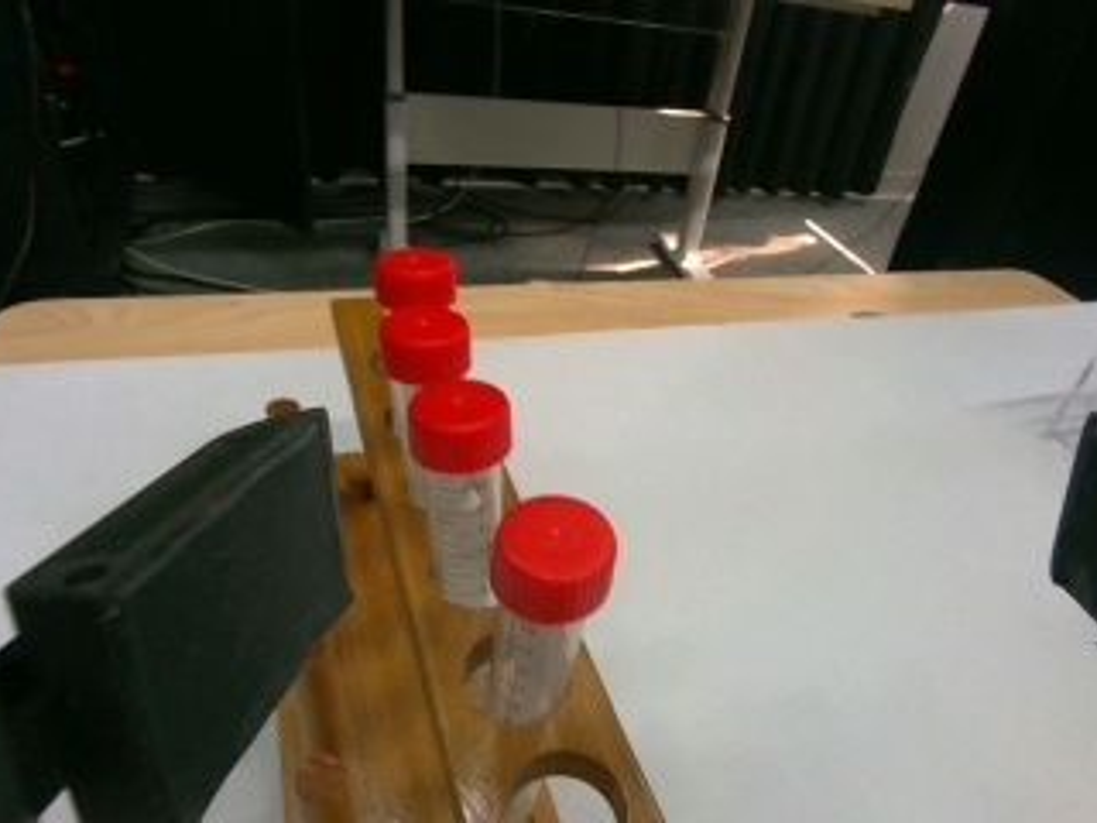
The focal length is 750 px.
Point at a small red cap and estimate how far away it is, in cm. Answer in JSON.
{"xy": [413, 269], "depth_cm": 19.0}
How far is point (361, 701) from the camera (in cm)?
21.8
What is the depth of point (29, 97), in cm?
106.1
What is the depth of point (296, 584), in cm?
7.7
